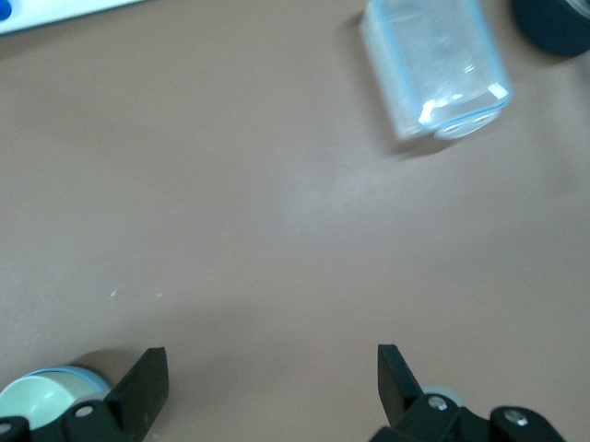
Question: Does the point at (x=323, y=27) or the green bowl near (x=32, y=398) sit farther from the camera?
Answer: the point at (x=323, y=27)

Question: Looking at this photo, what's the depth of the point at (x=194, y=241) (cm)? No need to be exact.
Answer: 47 cm

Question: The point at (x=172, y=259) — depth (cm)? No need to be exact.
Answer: 46 cm

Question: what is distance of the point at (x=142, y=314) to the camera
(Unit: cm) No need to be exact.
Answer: 46 cm

